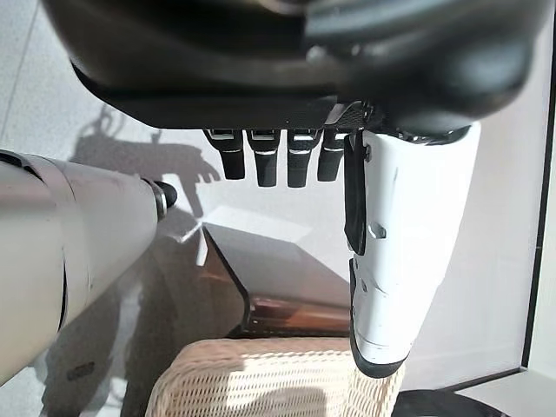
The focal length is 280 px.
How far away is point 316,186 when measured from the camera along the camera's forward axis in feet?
2.78

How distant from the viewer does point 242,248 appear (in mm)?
579

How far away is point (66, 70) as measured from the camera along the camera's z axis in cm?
54.3

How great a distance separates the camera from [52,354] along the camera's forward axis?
57.3cm
